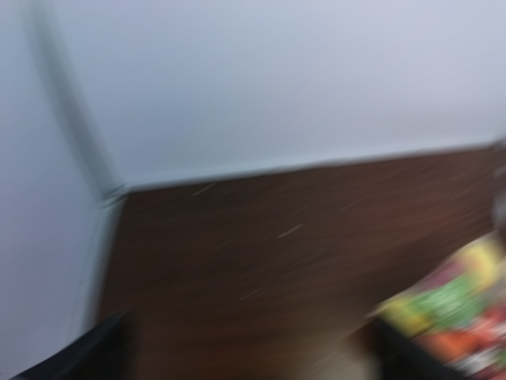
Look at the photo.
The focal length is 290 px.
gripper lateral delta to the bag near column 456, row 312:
8.9 inches right
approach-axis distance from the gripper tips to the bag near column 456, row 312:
3.8 inches
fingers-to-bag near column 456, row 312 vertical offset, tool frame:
5.6 inches down
